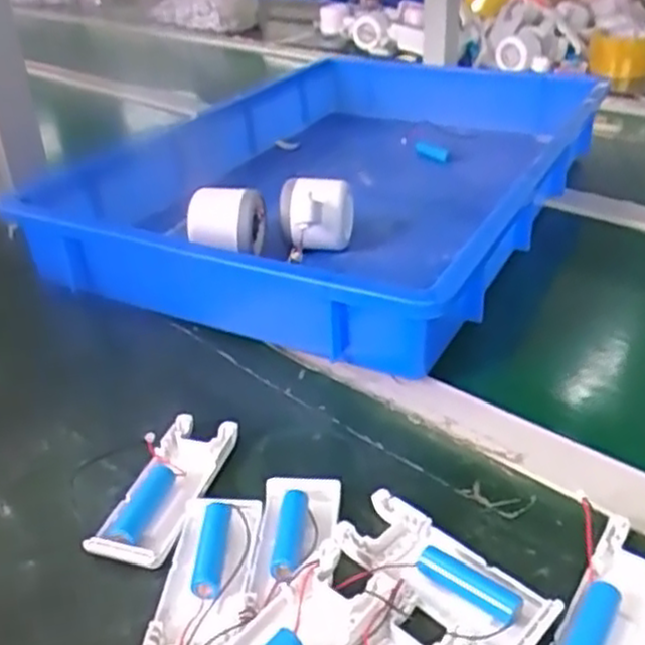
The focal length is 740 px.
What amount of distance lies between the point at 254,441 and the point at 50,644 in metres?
0.156

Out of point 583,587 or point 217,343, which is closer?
point 583,587

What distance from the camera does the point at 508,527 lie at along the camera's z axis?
1.235 ft

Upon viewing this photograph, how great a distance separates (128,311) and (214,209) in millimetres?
104

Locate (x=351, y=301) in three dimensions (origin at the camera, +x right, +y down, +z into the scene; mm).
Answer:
(17, -13, 442)

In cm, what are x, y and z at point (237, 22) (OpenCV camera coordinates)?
(-15.5, -54.8, 134.2)

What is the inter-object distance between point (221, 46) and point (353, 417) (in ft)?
3.698

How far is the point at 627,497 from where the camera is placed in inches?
15.15

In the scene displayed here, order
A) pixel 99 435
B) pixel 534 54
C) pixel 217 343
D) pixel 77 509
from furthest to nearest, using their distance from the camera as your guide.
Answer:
pixel 534 54, pixel 217 343, pixel 99 435, pixel 77 509

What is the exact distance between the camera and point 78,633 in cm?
33.3

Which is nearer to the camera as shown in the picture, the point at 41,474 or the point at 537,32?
the point at 41,474

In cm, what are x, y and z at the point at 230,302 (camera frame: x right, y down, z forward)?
(-7.1, -1.6, 57.2)

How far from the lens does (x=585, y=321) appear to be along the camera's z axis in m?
0.856

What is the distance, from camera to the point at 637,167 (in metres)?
1.006

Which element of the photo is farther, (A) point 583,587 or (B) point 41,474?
(B) point 41,474

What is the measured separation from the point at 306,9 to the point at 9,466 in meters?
1.345

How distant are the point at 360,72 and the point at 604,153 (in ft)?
1.127

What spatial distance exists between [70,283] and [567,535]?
1.339 ft

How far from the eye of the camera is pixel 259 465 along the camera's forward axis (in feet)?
1.404

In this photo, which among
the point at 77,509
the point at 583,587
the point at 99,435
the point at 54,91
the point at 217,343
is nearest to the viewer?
the point at 583,587

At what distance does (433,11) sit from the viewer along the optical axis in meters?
1.055

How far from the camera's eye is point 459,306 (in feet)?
1.445

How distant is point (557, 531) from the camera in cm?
37.3
